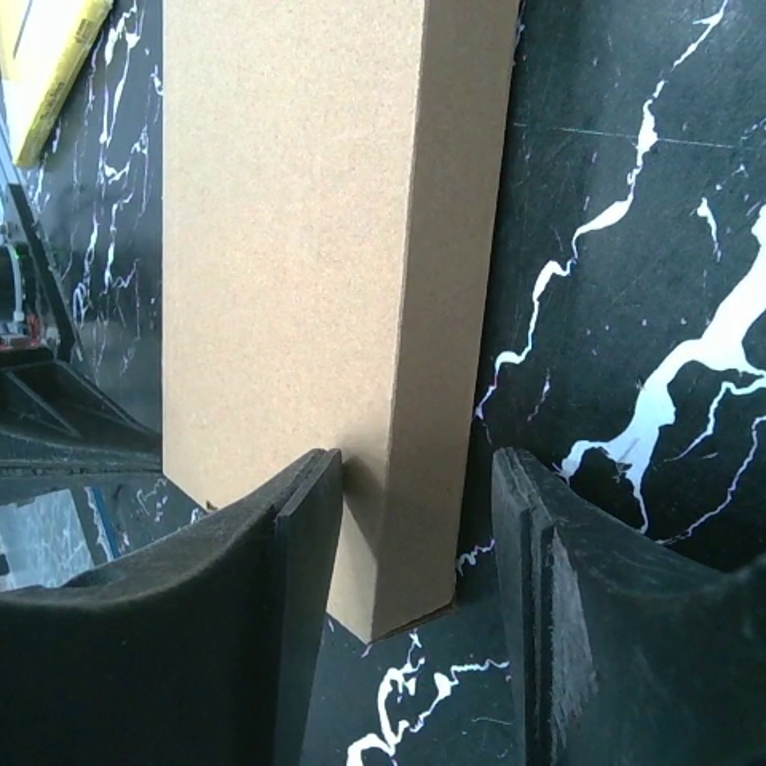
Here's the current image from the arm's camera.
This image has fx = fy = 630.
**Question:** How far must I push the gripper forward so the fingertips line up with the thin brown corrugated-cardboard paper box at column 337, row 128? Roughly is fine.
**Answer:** about 6 cm

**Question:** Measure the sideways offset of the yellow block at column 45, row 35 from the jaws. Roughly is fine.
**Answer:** left: 23 cm

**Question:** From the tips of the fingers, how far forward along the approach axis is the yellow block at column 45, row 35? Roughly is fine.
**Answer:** about 32 cm

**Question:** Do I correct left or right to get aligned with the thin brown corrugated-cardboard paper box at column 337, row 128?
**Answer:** left

